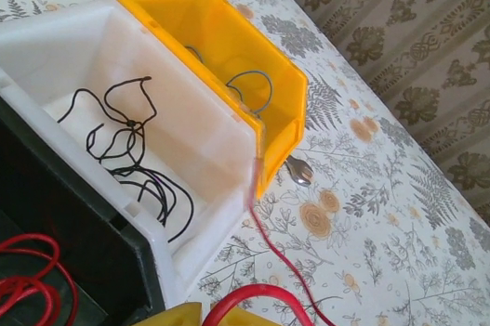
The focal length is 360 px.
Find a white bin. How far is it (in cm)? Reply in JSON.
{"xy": [92, 45], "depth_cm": 26.1}
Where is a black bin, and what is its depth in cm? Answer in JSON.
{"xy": [9, 184], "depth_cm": 19.5}
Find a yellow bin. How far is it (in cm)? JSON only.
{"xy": [191, 18], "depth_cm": 34.2}
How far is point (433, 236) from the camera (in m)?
0.461
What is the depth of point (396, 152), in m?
0.530
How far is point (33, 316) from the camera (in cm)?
20.0
